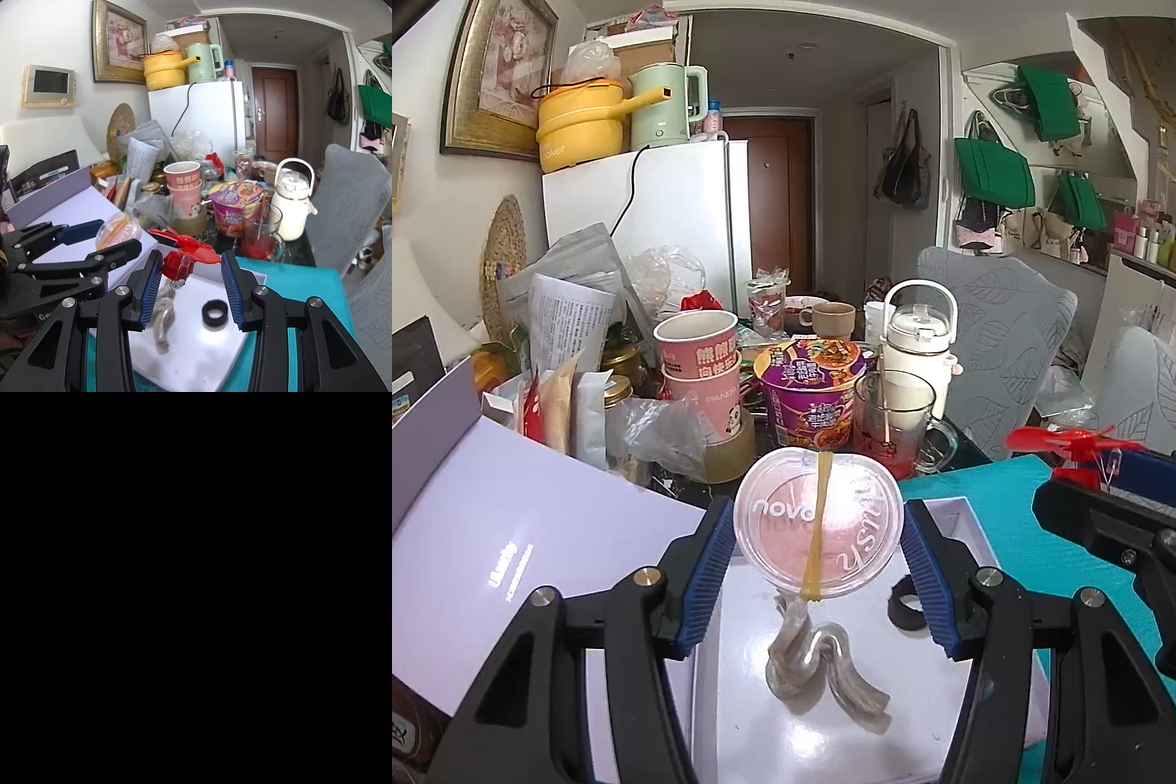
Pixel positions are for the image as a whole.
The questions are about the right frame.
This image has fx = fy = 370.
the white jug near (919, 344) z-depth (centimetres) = 41
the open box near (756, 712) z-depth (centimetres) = 19
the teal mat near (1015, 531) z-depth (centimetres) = 30
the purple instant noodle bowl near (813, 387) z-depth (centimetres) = 39
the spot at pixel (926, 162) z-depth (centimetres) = 161
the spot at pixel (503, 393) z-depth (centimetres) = 36
